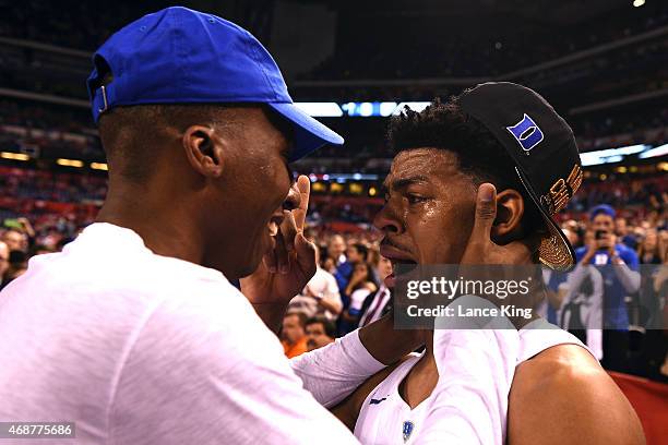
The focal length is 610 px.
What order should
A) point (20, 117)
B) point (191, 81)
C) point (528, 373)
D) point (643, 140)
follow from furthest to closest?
point (20, 117) > point (643, 140) > point (528, 373) > point (191, 81)

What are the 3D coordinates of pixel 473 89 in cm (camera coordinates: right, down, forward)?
(34, -32, 148)

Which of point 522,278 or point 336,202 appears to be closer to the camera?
point 522,278

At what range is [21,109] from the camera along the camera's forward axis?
2898 cm

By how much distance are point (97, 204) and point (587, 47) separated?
71.3 feet

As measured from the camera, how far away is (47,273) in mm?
805

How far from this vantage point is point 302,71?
32969 mm

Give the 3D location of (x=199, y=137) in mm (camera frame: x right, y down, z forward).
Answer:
(-213, -134, 968)

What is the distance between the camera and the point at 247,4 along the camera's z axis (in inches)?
1008

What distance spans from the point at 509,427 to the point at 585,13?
99.2 feet

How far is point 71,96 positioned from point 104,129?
3165 centimetres

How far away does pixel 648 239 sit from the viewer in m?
6.50

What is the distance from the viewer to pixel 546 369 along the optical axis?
118 centimetres

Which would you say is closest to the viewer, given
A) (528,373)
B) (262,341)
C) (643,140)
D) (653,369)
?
(262,341)

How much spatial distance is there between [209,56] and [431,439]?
707mm

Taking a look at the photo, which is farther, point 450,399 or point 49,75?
point 49,75

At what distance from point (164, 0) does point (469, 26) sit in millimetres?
15243

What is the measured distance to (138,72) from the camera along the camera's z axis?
0.95m

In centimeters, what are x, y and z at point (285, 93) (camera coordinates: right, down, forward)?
(-8, -22, 107)

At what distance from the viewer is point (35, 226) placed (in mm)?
21203

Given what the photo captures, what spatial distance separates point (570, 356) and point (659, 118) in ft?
81.2

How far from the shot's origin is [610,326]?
4.89 metres
